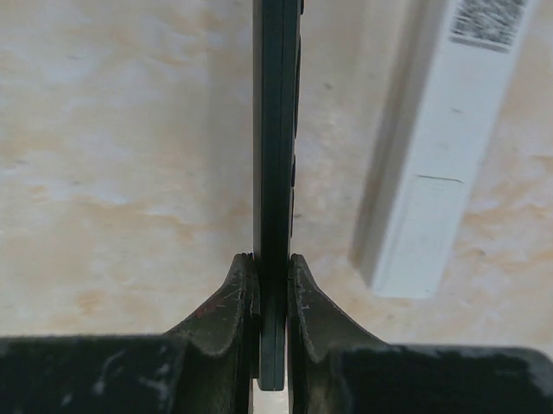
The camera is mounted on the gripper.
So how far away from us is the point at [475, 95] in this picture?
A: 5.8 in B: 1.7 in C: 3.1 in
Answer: A
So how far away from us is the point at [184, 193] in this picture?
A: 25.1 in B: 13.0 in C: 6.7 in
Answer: C
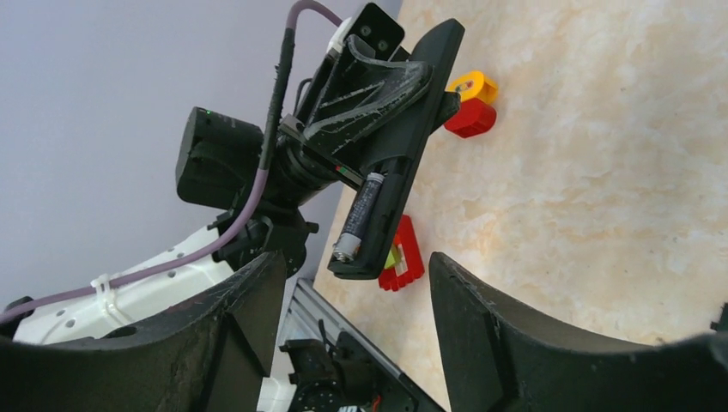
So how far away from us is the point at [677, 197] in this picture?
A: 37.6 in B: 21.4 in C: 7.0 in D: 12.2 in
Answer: D
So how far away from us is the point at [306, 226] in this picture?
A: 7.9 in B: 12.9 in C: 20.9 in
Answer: B
